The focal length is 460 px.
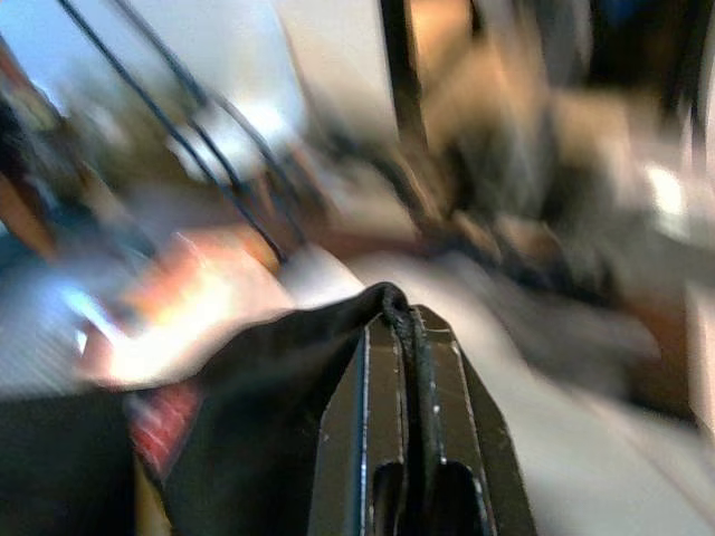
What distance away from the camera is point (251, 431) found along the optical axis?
0.389 feet

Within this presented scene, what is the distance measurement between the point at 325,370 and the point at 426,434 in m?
0.049

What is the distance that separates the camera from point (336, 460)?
0.065 metres

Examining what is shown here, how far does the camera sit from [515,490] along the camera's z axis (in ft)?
0.199

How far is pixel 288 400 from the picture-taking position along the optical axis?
0.118m

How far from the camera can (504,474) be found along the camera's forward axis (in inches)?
2.47

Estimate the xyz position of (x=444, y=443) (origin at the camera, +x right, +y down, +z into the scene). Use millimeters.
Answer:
(12, 25, 65)

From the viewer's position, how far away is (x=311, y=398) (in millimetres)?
116

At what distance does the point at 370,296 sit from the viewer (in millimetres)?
110

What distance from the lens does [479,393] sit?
0.075 m

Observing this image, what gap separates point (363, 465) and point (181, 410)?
0.098 m

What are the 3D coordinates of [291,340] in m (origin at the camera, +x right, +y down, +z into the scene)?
(-0.019, 0.019, 0.123)

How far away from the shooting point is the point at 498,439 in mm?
68

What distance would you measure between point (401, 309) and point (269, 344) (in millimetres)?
45

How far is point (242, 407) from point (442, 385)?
0.222 ft

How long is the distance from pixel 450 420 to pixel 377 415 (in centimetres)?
1.1

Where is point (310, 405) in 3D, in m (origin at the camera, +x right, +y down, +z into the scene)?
(-0.013, 0.035, 0.117)
